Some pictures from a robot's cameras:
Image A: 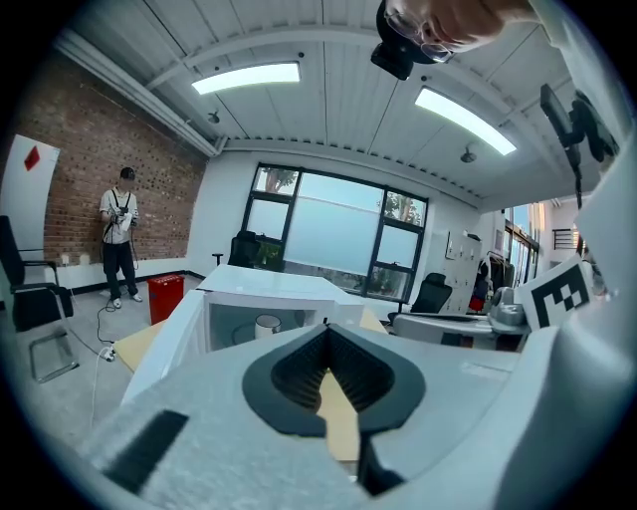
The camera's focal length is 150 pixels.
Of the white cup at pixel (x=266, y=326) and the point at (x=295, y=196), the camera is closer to the white cup at pixel (x=266, y=326).
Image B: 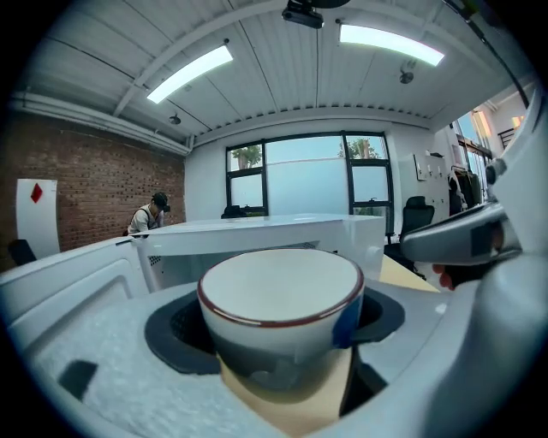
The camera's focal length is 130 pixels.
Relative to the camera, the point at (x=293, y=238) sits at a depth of 0.19 m.
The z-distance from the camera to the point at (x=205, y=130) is 2.31 m.
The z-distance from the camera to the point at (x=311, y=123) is 2.04 m.
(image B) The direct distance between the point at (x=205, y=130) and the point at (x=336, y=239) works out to 3.31 m.
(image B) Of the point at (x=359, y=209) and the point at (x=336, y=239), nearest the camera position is the point at (x=336, y=239).
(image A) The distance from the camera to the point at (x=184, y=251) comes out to 2.42 m.
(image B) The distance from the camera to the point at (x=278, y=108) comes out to 1.90 m.
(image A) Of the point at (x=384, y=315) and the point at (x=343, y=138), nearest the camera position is the point at (x=343, y=138).
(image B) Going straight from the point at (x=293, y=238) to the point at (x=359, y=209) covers 2.55 m.
